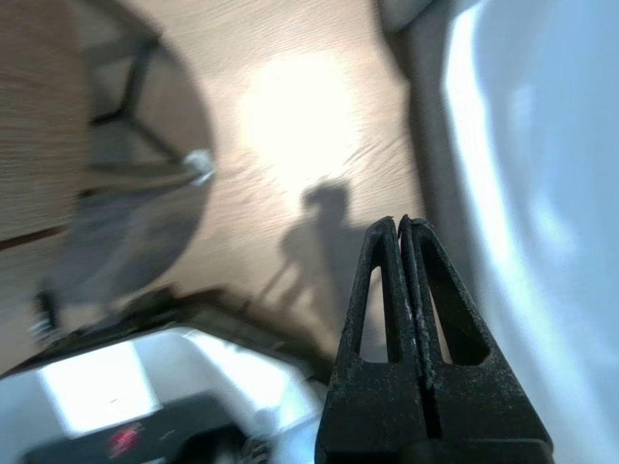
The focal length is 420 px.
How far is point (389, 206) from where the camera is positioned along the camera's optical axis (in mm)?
706

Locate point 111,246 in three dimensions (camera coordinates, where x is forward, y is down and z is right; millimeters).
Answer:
(740, 25, -337)

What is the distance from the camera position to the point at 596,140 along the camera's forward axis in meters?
0.192

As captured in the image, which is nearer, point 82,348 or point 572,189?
point 572,189

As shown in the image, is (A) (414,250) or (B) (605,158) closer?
(A) (414,250)

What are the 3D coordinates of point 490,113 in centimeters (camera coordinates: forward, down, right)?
(30.6, -9.0, 13.8)

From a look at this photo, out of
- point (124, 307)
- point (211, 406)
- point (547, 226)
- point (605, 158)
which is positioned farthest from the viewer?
point (124, 307)

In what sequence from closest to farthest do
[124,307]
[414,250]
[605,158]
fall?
[414,250] < [605,158] < [124,307]

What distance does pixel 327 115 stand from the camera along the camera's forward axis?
0.683 m

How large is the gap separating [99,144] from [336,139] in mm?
392

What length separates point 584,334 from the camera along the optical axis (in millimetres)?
251

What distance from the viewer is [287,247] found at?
729mm

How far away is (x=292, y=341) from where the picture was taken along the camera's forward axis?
697 mm

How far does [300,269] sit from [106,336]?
0.310 meters

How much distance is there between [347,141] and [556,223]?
47.0 cm

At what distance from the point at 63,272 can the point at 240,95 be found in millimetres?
433

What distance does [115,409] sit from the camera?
0.593m

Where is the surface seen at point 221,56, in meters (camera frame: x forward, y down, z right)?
(0.687, -0.284, -0.141)

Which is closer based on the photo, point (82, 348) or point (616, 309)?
point (616, 309)

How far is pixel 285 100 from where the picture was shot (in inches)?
27.02

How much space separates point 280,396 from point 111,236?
0.404m

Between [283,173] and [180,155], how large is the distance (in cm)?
17.2

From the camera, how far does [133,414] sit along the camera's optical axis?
0.592m
